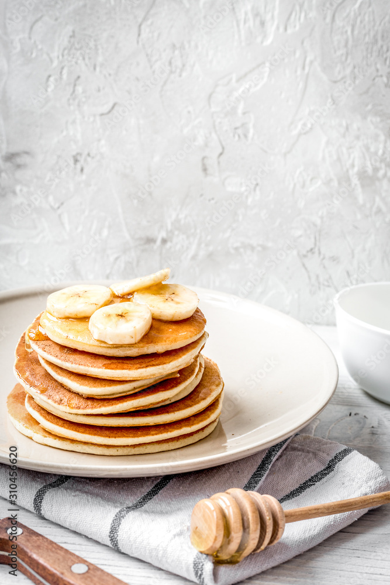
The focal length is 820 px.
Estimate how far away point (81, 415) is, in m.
0.40
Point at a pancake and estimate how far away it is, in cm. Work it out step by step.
Location: (93, 448)
Edges: (10, 419), (205, 436)
Span in the image = sqrt((205 - 10)**2 + (436 - 419)**2) = 196 px
Actual span ~ 9.6 cm
Depth = focal length * actual span / span in the image = 820 * 9.6 / 196 = 40.2 cm
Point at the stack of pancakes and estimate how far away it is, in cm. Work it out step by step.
Location: (114, 387)
Edges: (14, 387), (221, 389)
Span in the image = sqrt((221 - 14)**2 + (389 - 387)**2) = 207 px
Actual span ~ 10.1 cm
Depth = focal length * actual span / span in the image = 820 * 10.1 / 207 = 40.0 cm
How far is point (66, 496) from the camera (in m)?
0.38
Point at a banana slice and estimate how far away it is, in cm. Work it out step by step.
Location: (78, 300)
Edges: (46, 307), (111, 293)
Span in the image = sqrt((111 - 46)**2 + (307 - 293)**2) = 66 px
Actual span ~ 3.4 cm
Depth = focal length * actual span / span in the image = 820 * 3.4 / 66 = 42.2 cm
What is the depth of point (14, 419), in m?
0.42
